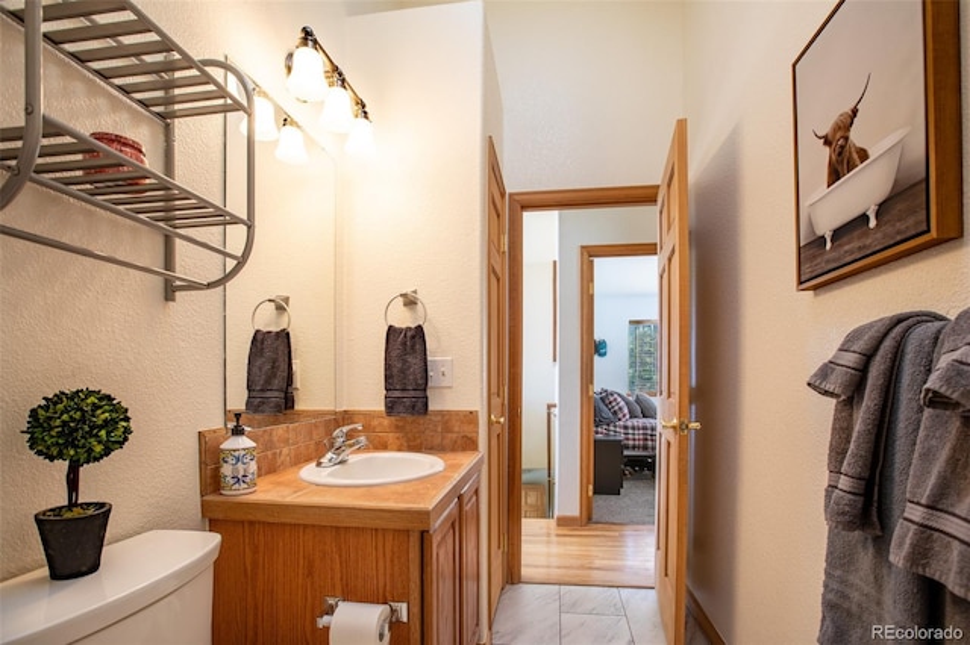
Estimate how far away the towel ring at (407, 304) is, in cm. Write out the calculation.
Edge pixels: (383, 312), (428, 312)
Real size ≈ 17.9 cm
Size in pixels = 428 - 383 = 45 px
Focal length ≈ 480 px
Distance from the camera = focal length · real size / size in pixels = 480 · 17.9 / 45 = 190.9 cm
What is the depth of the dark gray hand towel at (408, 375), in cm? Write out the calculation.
Edge pixels: (406, 326), (405, 415)
Real size ≈ 33.9 cm
Size in pixels = √((406 - 405)² + (415 - 326)²) = 89 px
Distance from the camera = focal length · real size / size in pixels = 480 · 33.9 / 89 = 182.8 cm
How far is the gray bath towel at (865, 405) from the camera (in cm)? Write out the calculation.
Edge pixels: (919, 310), (842, 529)
Real size ≈ 39.7 cm
Size in pixels = √((919 - 842)² + (529 - 310)²) = 232 px
Distance from the camera = focal length · real size / size in pixels = 480 · 39.7 / 232 = 82.1 cm
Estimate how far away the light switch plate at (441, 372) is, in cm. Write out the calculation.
Edge pixels: (440, 356), (440, 388)
Real size ≈ 12.4 cm
Size in pixels = 388 - 356 = 32 px
Distance from the camera = focal length · real size / size in pixels = 480 · 12.4 / 32 = 186.0 cm
